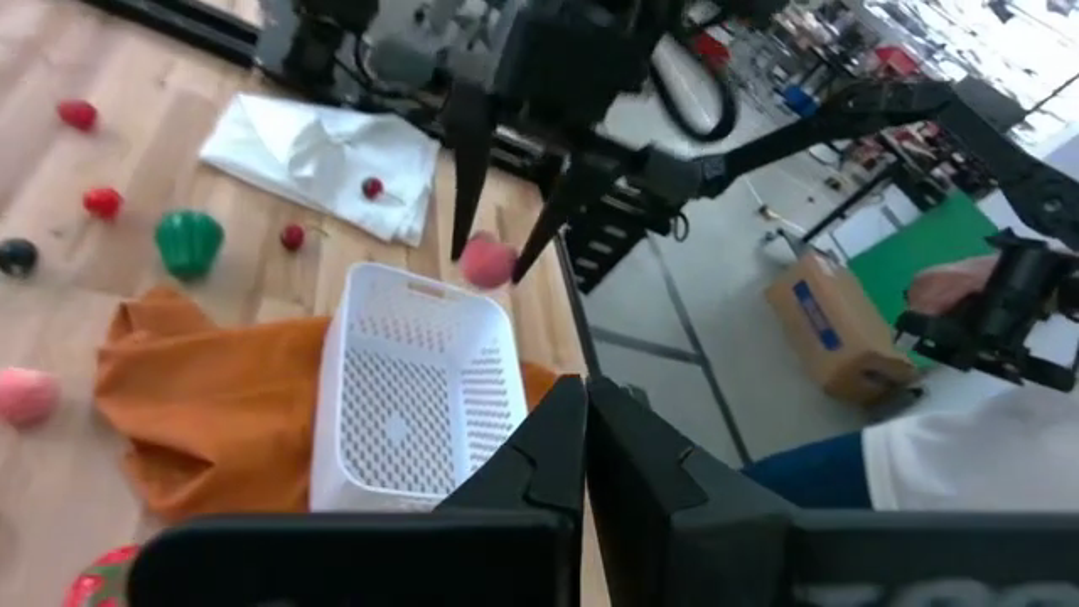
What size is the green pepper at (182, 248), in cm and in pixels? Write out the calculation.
Actual span: about 5.5 cm
Endpoints: (170, 274), (201, 212)
Span in the image = sqrt((201 - 170)^2 + (274 - 212)^2) = 69 px
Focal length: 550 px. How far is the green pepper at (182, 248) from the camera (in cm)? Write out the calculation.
Depth = focal length * actual span / span in the image = 550 * 5.5 / 69 = 43.8 cm
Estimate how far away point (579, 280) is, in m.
1.05
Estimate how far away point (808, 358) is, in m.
3.17
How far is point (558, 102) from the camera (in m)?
0.29
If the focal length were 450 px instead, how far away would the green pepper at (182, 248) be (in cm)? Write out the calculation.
Depth = focal length * actual span / span in the image = 450 * 5.5 / 69 = 35.9 cm
